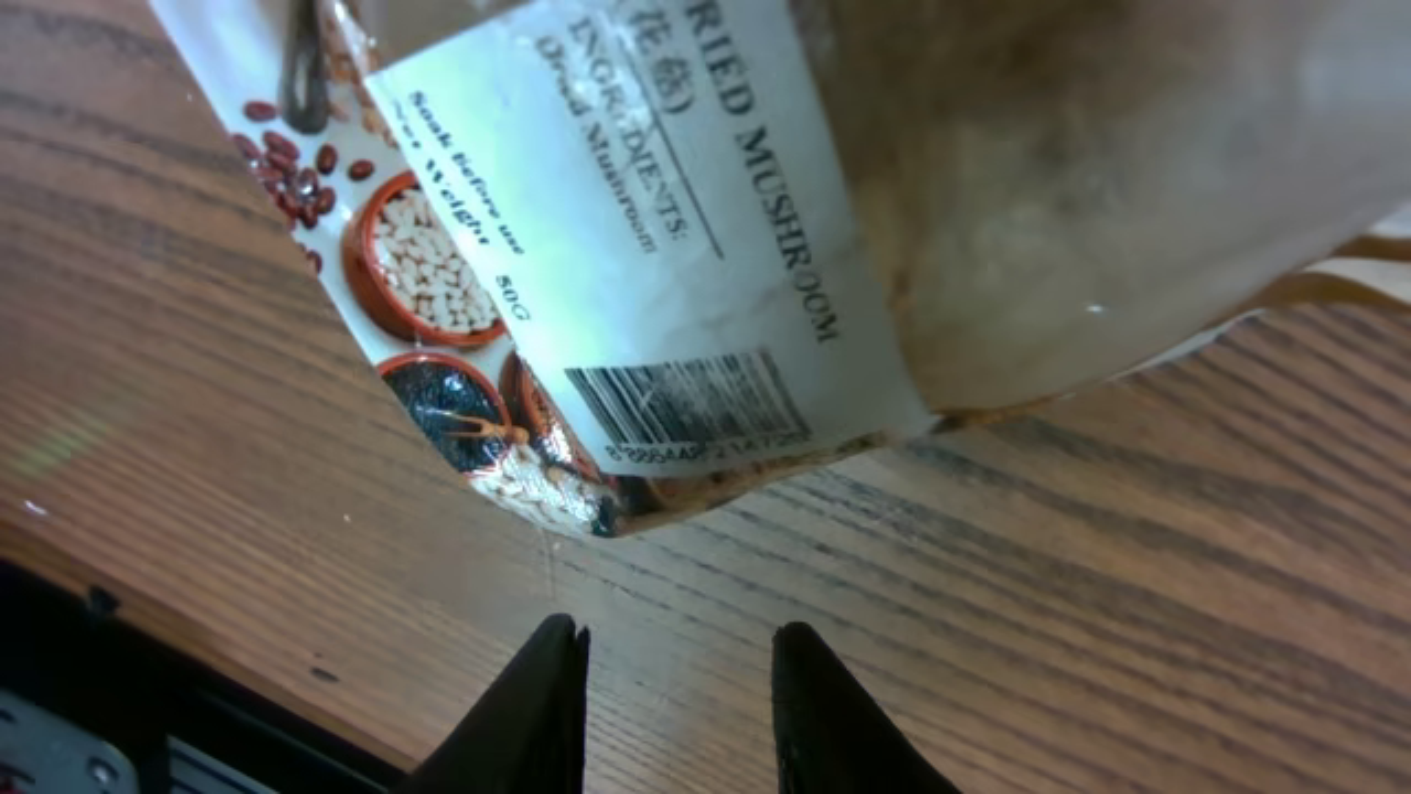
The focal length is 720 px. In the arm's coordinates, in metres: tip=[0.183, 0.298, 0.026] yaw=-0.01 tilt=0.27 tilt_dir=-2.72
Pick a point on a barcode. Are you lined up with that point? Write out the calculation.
Barcode: at (702, 400)
Spot straight below the gripper: (748, 496)
Error right in the image ≈ 0.002 m
Error up in the image ≈ 0.042 m
Image right, in the arm's axes = (cos(yaw), sin(yaw)) = (cos(-0.01), sin(-0.01)) = (1.000, -0.010)
Image up, in the arm's axes = (-sin(yaw), cos(yaw)) = (0.010, 1.000)
Move = error right × image right + error up × image up = 0.002 × (1.000, -0.010) + 0.042 × (0.010, 1.000) = (0.002, 0.042) m
New position = tip + move = (0.183, 0.298) + (0.002, 0.042) = (0.185, 0.340) m
Length of the move = √(0.002² + 0.042²) = 0.042 m
Lined up (within 0.02 m)? 0.042 ≥ 0.02, so no
